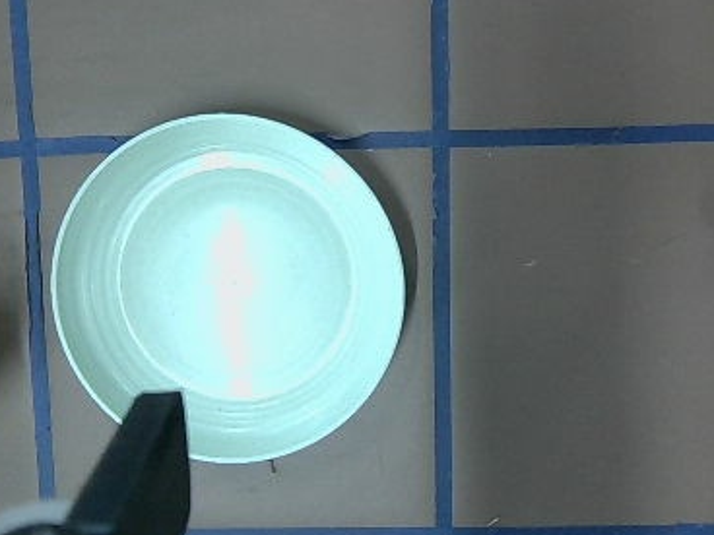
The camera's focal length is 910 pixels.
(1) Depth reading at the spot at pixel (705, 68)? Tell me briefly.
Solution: That's 0.493 m.
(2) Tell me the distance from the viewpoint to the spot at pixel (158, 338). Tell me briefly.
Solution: 0.537 m or so.
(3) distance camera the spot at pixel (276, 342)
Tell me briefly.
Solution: Approximately 0.534 m.
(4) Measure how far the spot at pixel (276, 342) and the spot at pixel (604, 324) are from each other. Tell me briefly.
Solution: Best guess: 0.190 m.
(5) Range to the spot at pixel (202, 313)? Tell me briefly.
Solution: 0.534 m, roughly.
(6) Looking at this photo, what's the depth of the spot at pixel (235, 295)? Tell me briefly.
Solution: About 0.531 m from the camera.
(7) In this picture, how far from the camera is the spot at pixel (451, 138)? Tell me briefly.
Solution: Looks like 0.510 m.
